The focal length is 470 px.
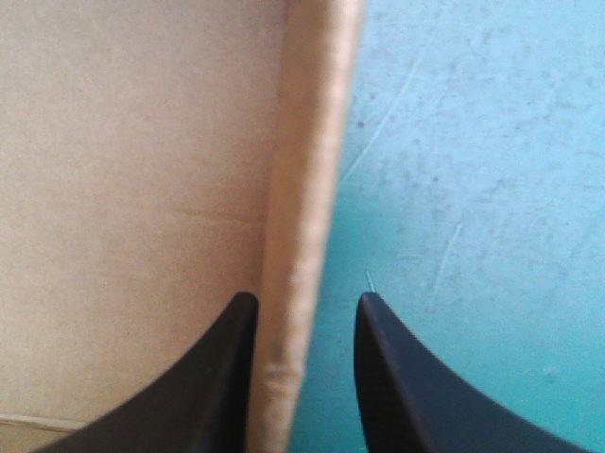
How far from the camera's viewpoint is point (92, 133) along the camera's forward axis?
147 millimetres

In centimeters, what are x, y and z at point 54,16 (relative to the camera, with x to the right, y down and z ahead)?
(-7.3, -5.6, 14.0)

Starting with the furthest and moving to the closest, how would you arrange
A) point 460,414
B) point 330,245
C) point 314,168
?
1. point 330,245
2. point 314,168
3. point 460,414

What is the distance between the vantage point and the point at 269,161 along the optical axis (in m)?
0.15

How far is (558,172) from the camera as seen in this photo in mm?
156

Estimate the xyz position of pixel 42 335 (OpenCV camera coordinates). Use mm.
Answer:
(-88, 45, 161)

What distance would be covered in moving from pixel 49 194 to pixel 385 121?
110mm

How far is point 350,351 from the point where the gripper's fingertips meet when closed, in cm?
5.2

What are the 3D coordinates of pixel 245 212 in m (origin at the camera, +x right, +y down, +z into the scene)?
(-0.019, 0.003, 0.155)

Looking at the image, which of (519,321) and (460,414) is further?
(519,321)

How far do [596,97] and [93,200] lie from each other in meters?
0.17

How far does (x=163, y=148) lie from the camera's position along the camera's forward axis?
5.87 inches

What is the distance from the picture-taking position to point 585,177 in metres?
0.16

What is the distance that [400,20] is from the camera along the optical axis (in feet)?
0.47

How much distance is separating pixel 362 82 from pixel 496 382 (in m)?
0.12

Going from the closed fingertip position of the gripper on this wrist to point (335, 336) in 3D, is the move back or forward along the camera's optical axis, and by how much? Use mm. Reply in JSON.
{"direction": "forward", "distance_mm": 43}

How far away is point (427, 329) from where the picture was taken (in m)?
0.17

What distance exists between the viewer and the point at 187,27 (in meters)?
0.14

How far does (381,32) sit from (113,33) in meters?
0.08

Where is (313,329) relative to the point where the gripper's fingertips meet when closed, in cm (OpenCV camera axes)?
(0.3, 1.2, 4.3)

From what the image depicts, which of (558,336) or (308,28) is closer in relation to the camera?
(308,28)

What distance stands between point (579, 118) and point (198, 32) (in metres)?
0.12

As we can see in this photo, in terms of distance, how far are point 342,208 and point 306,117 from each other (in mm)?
35

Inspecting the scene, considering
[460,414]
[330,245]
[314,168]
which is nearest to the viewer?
[460,414]

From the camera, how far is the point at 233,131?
149mm

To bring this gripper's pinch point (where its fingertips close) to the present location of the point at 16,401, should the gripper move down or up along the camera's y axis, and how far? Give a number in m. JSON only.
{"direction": "down", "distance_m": 0.037}

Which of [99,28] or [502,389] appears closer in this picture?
[99,28]
